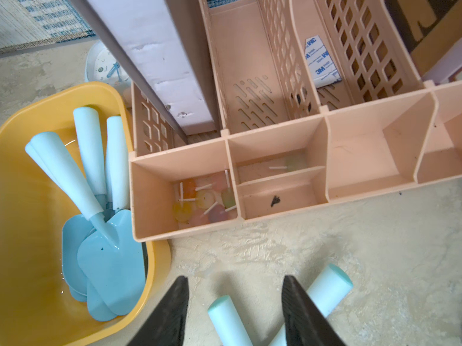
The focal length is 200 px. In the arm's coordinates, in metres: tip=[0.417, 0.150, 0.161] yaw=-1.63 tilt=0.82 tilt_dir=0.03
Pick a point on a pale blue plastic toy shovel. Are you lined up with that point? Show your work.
Pale blue plastic toy shovel: at (111, 262)
Where the gripper would land if lowered vertically: (247, 272)
Gap right in the image ≈ -0.145 m
Gap up in the image ≈ 0.008 m
Image right, in the arm's axes = (cos(yaw), sin(yaw)) = (cos(-1.63), sin(-1.63)) = (-0.059, -0.998)
Image up, in the arm's axes = (-sin(yaw), cos(yaw)) = (0.998, -0.059)
Move = gap right * image right + gap up * image up = -0.145 * (-0.059, -0.998) + 0.008 * (0.998, -0.059) = (0.017, 0.144) m
New position = tip + move = (0.417, 0.150) + (0.017, 0.144) = (0.434, 0.294) m
Length of the move = sqrt(0.017^2 + 0.144^2) = 0.145 m
Lined up (within 0.02 m)? 0.145 >= 0.02, so no
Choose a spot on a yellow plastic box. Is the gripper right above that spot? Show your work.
Yellow plastic box: at (39, 324)
Where the gripper would land if lowered vertically: (247, 272)
Gap right in the image ≈ -0.202 m
Gap up in the image ≈ -0.045 m
Image right, in the arm's axes = (cos(yaw), sin(yaw)) = (cos(-1.63), sin(-1.63)) = (-0.059, -0.998)
Image up, in the arm's axes = (-sin(yaw), cos(yaw)) = (0.998, -0.059)
Move = gap right * image right + gap up * image up = -0.202 * (-0.059, -0.998) + (-0.045) * (0.998, -0.059) = (-0.033, 0.204) m
New position = tip + move = (0.417, 0.150) + (-0.033, 0.204) = (0.384, 0.354) m
Length of the move = sqrt((-0.033)^2 + 0.204^2) = 0.207 m
Lined up (within 0.02 m)? 0.207 >= 0.02, so no
